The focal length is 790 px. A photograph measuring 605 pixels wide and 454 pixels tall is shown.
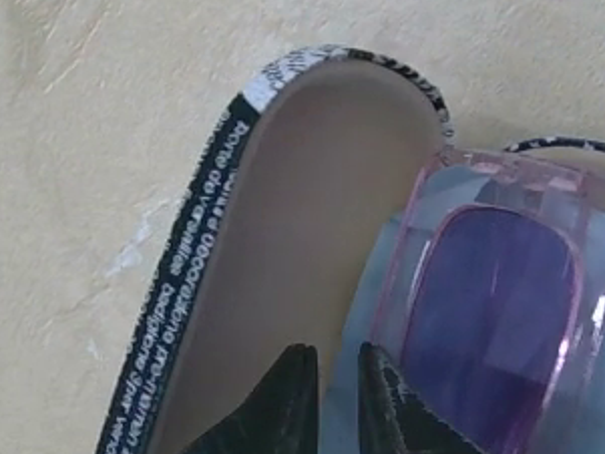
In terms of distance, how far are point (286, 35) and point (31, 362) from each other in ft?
0.372

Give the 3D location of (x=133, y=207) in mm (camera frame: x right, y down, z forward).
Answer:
(-44, -5, 209)

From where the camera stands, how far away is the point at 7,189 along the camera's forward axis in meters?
0.224

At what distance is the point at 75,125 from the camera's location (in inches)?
8.50

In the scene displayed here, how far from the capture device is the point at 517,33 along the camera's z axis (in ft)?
0.564

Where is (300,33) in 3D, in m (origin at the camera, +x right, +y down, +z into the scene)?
(0.000, -0.046, 0.192)

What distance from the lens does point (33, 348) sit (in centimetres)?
22.0

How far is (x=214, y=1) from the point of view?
0.201 m

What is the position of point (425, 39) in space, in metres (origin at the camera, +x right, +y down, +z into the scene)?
(0.028, -0.042, 0.180)

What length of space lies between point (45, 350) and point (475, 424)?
130 millimetres

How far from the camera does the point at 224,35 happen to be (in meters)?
0.199

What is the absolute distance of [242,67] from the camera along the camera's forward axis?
19.7 cm

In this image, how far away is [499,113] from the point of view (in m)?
0.173

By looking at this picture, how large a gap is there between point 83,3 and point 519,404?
155 millimetres

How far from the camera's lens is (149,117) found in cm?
20.7

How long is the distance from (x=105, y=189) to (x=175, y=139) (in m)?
0.025
